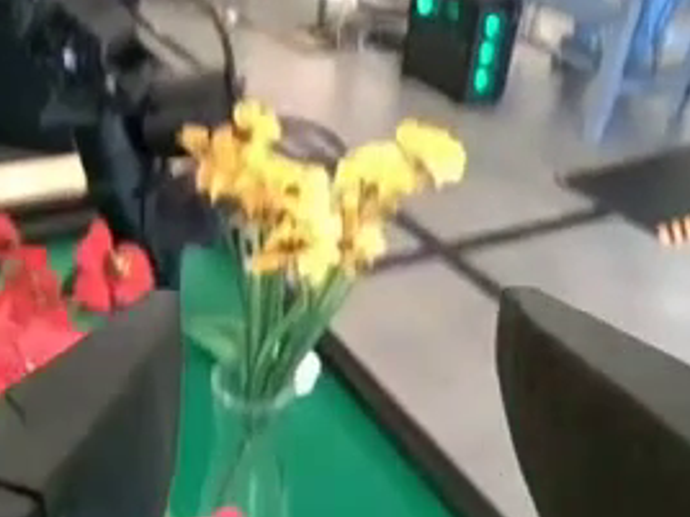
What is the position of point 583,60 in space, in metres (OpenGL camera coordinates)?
(0.962, 0.816, -3.490)

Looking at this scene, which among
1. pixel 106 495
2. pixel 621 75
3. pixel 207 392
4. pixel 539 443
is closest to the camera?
pixel 106 495

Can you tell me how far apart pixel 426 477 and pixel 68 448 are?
56.3cm

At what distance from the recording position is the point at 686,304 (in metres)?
2.413

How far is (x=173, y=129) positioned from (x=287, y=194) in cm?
27.8

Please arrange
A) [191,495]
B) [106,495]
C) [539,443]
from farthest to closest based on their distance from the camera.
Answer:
[191,495], [539,443], [106,495]

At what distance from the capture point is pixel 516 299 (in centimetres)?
10.4

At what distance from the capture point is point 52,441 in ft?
0.216

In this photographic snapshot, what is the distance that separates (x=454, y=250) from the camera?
8.206ft

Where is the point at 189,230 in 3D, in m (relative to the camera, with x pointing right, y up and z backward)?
(-0.131, 0.024, -0.687)

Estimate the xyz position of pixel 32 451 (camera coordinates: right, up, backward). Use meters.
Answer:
(-0.024, -0.015, -0.064)

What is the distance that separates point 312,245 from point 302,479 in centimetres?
27.0

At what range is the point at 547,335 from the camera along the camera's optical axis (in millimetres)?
93

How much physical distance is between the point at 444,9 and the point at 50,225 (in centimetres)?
292.3

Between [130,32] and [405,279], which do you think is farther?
[405,279]

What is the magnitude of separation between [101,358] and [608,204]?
2922 millimetres

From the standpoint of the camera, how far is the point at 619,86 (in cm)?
333.5

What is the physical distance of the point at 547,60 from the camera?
380.3cm

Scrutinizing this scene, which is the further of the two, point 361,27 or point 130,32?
point 361,27

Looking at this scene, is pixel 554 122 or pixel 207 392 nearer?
pixel 207 392

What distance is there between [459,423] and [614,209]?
1.260 metres

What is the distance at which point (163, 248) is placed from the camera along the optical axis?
68.4 centimetres

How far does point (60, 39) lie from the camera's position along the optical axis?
578 millimetres
